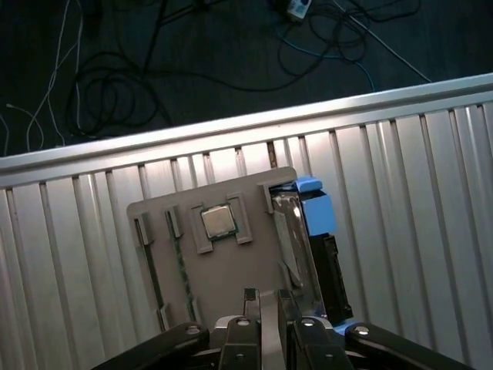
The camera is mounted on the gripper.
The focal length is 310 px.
Prompt: If you listed the objects in the order a Hebrew reader scans a line, which comes first, the chip located at (217, 222) or the disk?
A) the chip B) the disk
Response: B

Prompt: If this photo is mirrored horizontally, which side of the chip located at (217, 222) will the disk be on, left or right?
A) left B) right
Response: A

Prompt: Making a collage where they overlap and the real depth order is kept, which of the chip located at (217, 222) or the disk goes in front?
A) the disk B) the chip
Response: A

Prompt: Pulled directly away from the camera, would the chip located at (217, 222) lead the way ahead of the disk?
A) no B) yes
Response: B

